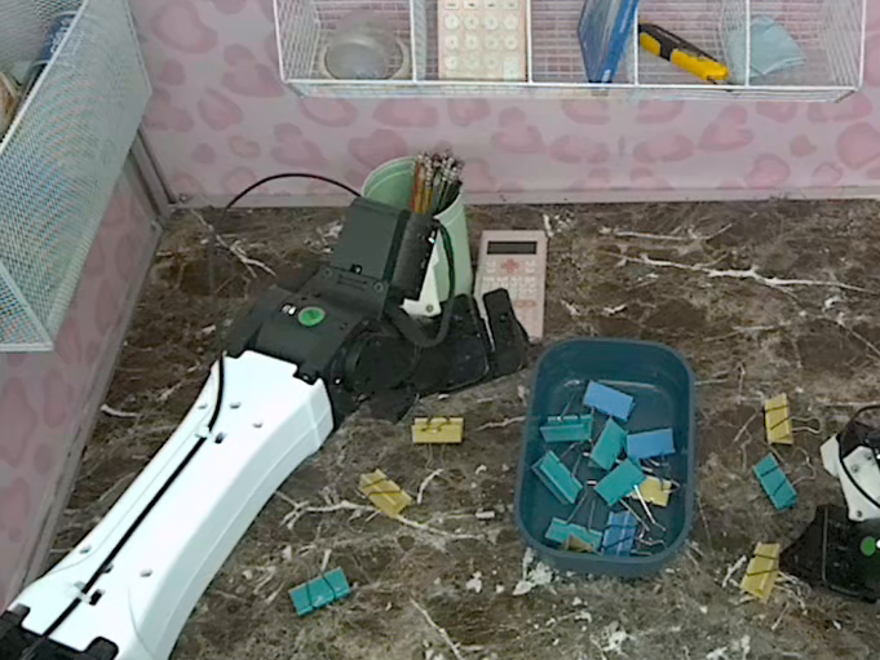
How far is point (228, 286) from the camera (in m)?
1.15
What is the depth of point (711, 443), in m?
1.01
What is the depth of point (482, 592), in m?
0.91
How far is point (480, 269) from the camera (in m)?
1.15
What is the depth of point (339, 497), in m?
0.97
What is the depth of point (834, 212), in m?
1.22
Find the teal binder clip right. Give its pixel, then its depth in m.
(782, 490), 0.959 m
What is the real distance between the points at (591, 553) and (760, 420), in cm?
24.5
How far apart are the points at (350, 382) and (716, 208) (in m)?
0.74
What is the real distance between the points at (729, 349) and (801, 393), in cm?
9.3
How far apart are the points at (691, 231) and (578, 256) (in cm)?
14.8
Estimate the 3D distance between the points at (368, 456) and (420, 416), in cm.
6.7
